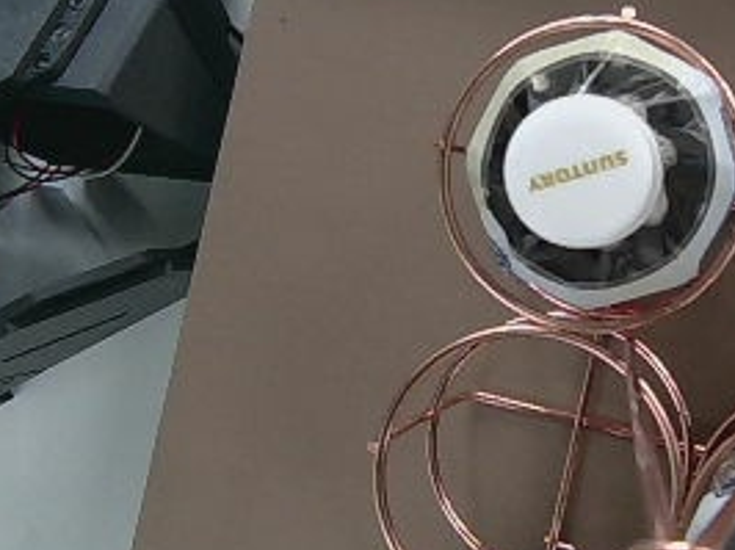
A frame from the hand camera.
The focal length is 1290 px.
Give me the direct distance from point (719, 490) to point (457, 407). Give it in m. No need to be exact. Leave out the unit. Answer: 0.19
Is it point (465, 45) or point (719, 490) that's closer to the camera? Answer: point (719, 490)
What distance separates point (120, 283) from the camera, in m? No need to be exact. Leave out the unit. Answer: 0.50
What's the range from the camera to point (239, 385), in m? No need to be exact. Leave out the unit. Answer: 0.50
Point (457, 407) is how far from the camera, in m? No need to be exact. Leave out the unit. Answer: 0.47
Please tell me the depth of point (51, 355) as seen from the camera. Give it in m. No need to be exact. Leave out the unit. Answer: 0.57
Give me the depth of point (587, 368). Give it in m. No need to be exact. Leave out the unit. Answer: 0.46
